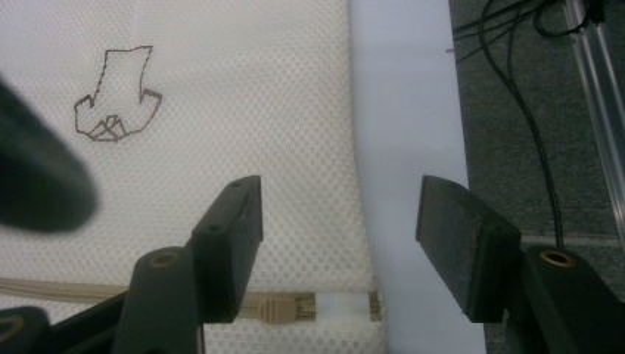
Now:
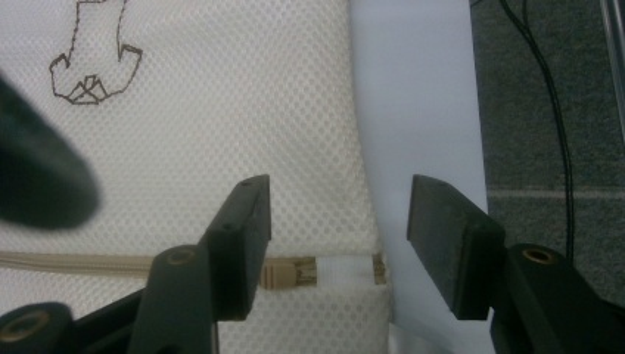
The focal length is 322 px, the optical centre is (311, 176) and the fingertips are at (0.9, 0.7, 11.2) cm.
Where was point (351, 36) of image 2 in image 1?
[352, 91]
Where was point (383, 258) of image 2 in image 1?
[379, 296]
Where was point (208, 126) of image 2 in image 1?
[219, 166]
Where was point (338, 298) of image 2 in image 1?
[336, 334]
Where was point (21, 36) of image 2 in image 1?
[51, 77]
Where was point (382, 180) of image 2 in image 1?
[379, 222]
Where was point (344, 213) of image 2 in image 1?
[343, 251]
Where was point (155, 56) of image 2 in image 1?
[174, 101]
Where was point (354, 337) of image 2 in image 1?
out of view
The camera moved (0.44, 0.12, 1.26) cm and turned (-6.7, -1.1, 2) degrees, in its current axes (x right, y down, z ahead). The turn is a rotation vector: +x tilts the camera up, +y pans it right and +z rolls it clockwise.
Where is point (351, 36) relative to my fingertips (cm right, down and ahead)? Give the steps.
Same point in image 1: (352, 91)
Lens distortion: small, but there's too little parallax to triangulate reliably
Depth by eye ≈ 15.5 cm
Right of the camera = (x − centre x) × depth / focal length = (351 − 311) × 15.5 / 322 = 1.9 cm
Down from the camera = (y − centre y) × depth / focal length = (36 − 176) × 15.5 / 322 = -6.7 cm
Offset = (right, down, depth) − fingertips = (1.9, -6.7, 15.5) − (0.9, 0.7, 11.2) = (1.0, -7.4, 4.3) cm
Between the fingers? no
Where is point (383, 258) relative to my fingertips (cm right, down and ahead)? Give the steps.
Same point in image 1: (379, 296)
Lens distortion: small
With the camera's turn undone = (379, 296) rotated by (6.7, 1.1, -2) degrees = (386, 253)
Disparity in y = 253 − 258 = -5 px, too small to triangulate
Depth by eye ≈ 13.5 cm
Right of the camera = (x − centre x) × depth / focal length = (383 − 311) × 13.5 / 322 = 3.0 cm
Down from the camera = (y − centre y) × depth / focal length = (258 − 176) × 13.5 / 322 = 3.4 cm
Offset = (right, down, depth) − fingertips = (3.0, 3.4, 13.5) − (0.9, 0.7, 11.2) = (2.1, 2.7, 2.3) cm
Between the fingers? no
